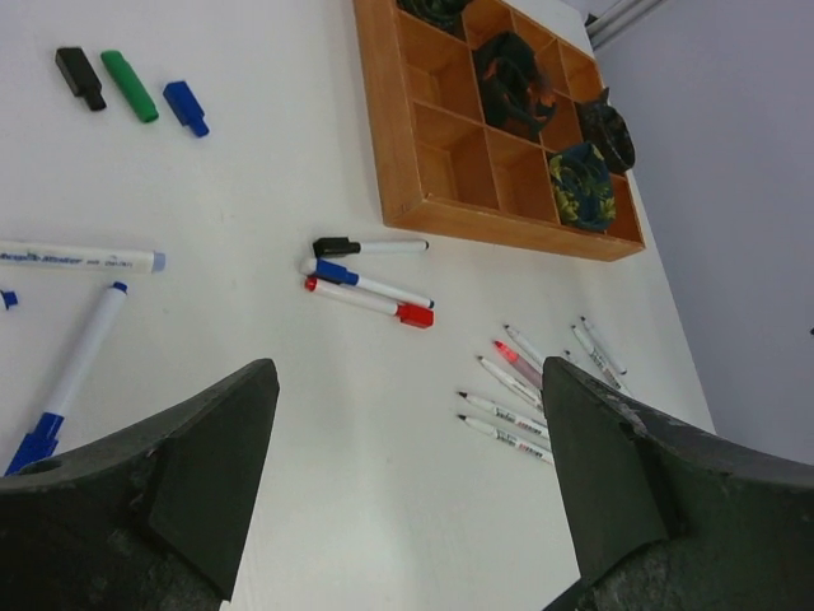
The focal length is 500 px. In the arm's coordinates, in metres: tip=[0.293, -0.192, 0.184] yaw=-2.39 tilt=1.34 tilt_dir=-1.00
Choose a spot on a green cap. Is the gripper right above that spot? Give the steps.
Green cap: at (122, 73)
Where the gripper would land: (220, 435)
Offset right in the image ~ -0.091 m
Offset up in the image ~ 0.194 m
Image right, in the arm's axes = (cos(yaw), sin(yaw)) = (cos(-2.39), sin(-2.39)) = (-0.731, -0.683)
Image up, in the arm's axes = (-sin(yaw), cos(yaw)) = (0.683, -0.731)
Move = offset right * image right + offset up * image up = -0.091 * (-0.731, -0.683) + 0.194 * (0.683, -0.731) = (0.199, -0.080) m
Goal = tip + move = (0.293, -0.192) + (0.199, -0.080) = (0.492, -0.272) m
Length of the move = sqrt(0.199**2 + (-0.080)**2) = 0.214 m
Lined up (within 0.02 m)? 0.214 >= 0.02, so no
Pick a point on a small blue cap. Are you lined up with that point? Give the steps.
Small blue cap: at (159, 260)
Where the gripper would land: (220, 435)
Offset right in the image ~ -0.049 m
Offset up in the image ~ 0.088 m
Image right, in the arm's axes = (cos(yaw), sin(yaw)) = (cos(-2.39), sin(-2.39)) = (-0.731, -0.683)
Image up, in the arm's axes = (-sin(yaw), cos(yaw)) = (0.683, -0.731)
Move = offset right * image right + offset up * image up = -0.049 * (-0.731, -0.683) + 0.088 * (0.683, -0.731) = (0.096, -0.031) m
Goal = tip + move = (0.293, -0.192) + (0.096, -0.031) = (0.389, -0.223) m
Length of the move = sqrt(0.096**2 + (-0.031)**2) = 0.101 m
Lined up (within 0.02 m)? 0.101 >= 0.02, so no
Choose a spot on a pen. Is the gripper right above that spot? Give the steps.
Pen: at (541, 452)
Where the gripper would land: (220, 435)
Offset right in the image ~ 0.269 m
Offset up in the image ~ 0.008 m, ignoring height (the point only appears below the landing spot because of the viewpoint)
Image right, in the arm's axes = (cos(yaw), sin(yaw)) = (cos(-2.39), sin(-2.39)) = (-0.731, -0.683)
Image up, in the arm's axes = (-sin(yaw), cos(yaw)) = (0.683, -0.731)
Move = offset right * image right + offset up * image up = 0.269 * (-0.731, -0.683) + 0.008 * (0.683, -0.731) = (-0.191, -0.190) m
Goal = tip + move = (0.293, -0.192) + (-0.191, -0.190) = (0.102, -0.382) m
Length of the move = sqrt((-0.191)**2 + (-0.190)**2) = 0.269 m
Lined up (within 0.02 m)? 0.269 >= 0.02, so no
